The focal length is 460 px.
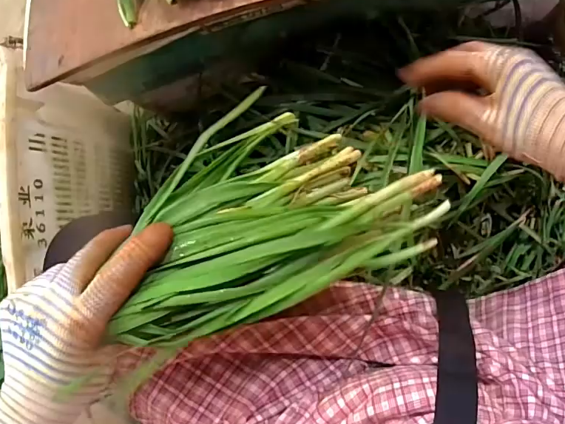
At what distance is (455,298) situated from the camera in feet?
1.346

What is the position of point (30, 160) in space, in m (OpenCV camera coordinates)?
(-0.345, -0.084, 0.555)

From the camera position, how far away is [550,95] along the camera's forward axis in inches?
9.75

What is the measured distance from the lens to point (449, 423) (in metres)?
0.270

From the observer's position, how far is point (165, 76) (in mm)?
574

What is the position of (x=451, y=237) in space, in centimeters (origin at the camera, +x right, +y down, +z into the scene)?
(20.2, 2.6, 52.0)

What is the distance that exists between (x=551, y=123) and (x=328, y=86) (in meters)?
0.289

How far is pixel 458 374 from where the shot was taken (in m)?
0.307

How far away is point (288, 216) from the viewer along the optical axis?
0.287 m

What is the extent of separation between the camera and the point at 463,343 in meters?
0.339

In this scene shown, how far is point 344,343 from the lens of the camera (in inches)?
14.83

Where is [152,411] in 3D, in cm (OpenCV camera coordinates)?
(-12.7, 18.4, 38.9)

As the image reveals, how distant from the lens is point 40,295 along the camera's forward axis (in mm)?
251

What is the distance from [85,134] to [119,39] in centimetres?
34.5
